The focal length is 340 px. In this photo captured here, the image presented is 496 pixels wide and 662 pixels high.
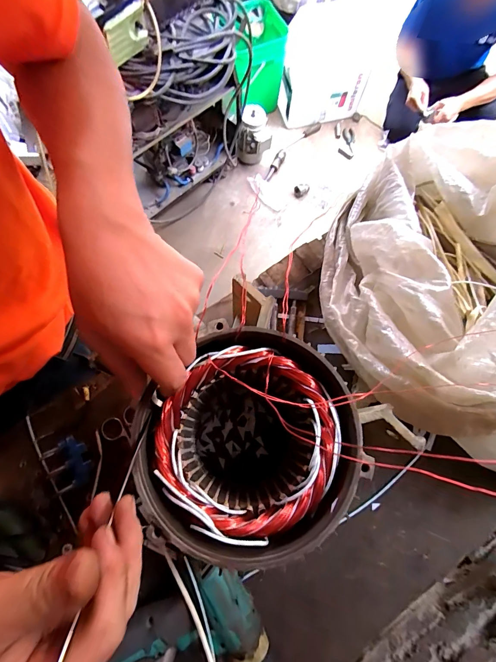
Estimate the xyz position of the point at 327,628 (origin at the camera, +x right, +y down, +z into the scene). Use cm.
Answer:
(9.8, 36.6, 41.5)

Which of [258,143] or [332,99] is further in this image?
[332,99]

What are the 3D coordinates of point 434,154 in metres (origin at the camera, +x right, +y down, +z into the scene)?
(0.240, -0.226, 0.433)

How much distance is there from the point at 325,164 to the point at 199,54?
84.1 cm

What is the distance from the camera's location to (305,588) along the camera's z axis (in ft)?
1.41

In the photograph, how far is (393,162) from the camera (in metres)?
0.44

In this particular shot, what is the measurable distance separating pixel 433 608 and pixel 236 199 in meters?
1.55

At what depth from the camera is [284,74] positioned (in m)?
1.67

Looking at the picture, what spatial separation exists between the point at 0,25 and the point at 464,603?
37.71 inches

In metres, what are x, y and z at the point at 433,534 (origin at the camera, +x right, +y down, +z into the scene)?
(0.246, 0.270, 0.448)

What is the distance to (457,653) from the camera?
0.54 meters

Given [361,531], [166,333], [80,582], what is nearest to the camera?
[80,582]

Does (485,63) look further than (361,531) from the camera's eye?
Yes

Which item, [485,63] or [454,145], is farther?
[485,63]

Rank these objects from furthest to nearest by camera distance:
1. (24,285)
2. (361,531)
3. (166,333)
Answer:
1. (361,531)
2. (24,285)
3. (166,333)

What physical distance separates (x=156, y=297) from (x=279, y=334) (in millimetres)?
122

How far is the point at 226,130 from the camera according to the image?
1.54m

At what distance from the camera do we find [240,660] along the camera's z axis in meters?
0.36

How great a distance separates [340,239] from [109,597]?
0.46m

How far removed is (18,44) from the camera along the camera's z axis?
0.22 metres

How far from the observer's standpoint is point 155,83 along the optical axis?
1014 millimetres

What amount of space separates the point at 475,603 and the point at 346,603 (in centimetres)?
35.2

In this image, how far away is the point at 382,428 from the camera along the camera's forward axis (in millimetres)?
317
